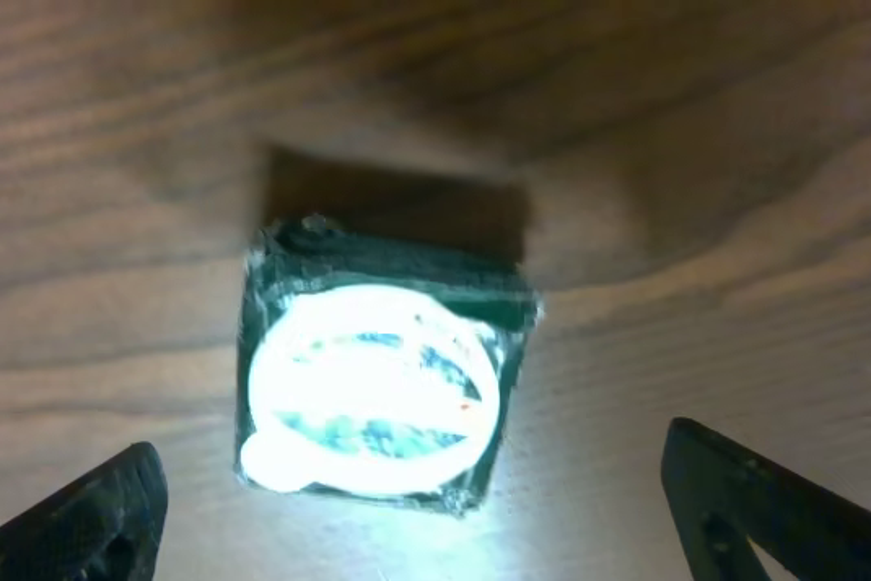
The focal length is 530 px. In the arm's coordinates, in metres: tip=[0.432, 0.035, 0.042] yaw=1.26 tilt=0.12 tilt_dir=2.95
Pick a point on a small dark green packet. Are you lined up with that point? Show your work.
Small dark green packet: pixel (378, 386)
Going straight down, the gripper lands at: (399, 430)
Gap right in the image ≈ -0.005 m
Gap up in the image ≈ 0.010 m
Image right, in the arm's axes = (cos(yaw), sin(yaw)) = (cos(1.26), sin(1.26)) = (0.306, 0.952)
Image up, in the arm's axes = (-sin(yaw), cos(yaw)) = (-0.952, 0.306)
Move = gap right * image right + gap up * image up = -0.005 * (0.306, 0.952) + 0.010 * (-0.952, 0.306) = (-0.011, -0.002) m
New position = tip + move = (0.432, 0.035) + (-0.011, -0.002) = (0.421, 0.033) m
Distance to move = sqrt((-0.011)^2 + (-0.002)^2) = 0.011 m
Lined up (within 0.02 m)? 0.011 < 0.02, so yes
